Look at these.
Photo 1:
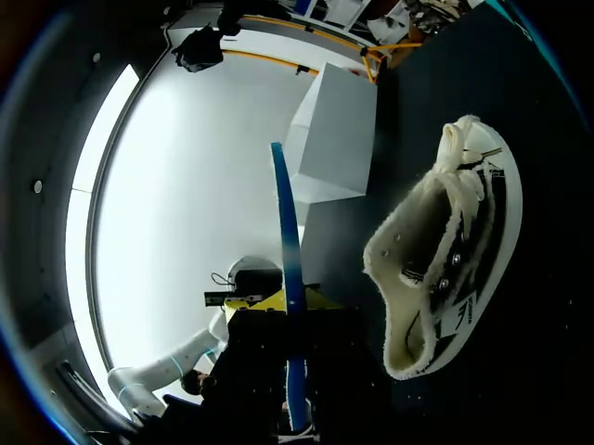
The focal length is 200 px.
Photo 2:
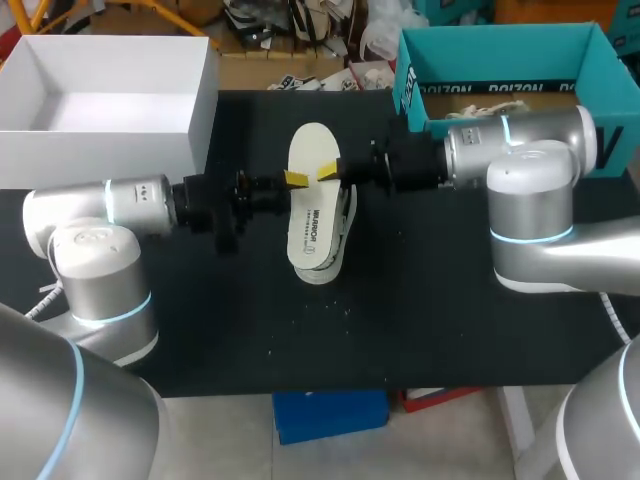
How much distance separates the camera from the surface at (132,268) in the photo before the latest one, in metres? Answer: 1.27
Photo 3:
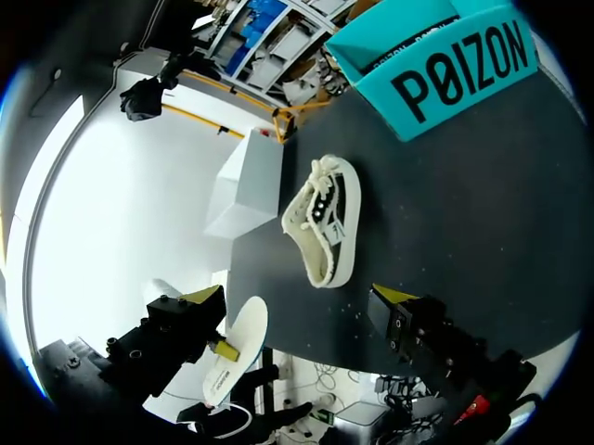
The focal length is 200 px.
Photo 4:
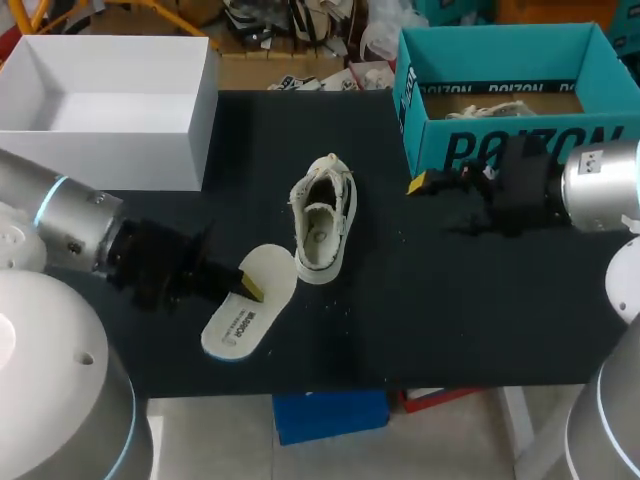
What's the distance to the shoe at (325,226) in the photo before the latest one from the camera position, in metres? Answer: 0.32
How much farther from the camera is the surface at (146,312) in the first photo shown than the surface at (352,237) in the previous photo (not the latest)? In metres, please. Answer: 0.94
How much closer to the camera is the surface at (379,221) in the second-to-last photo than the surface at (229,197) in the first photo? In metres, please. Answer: 1.16
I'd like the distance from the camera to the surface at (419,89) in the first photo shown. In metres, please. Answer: 0.23
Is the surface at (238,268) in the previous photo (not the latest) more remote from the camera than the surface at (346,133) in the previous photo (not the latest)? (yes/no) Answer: yes
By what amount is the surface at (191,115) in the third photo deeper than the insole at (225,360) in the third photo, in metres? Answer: 0.96
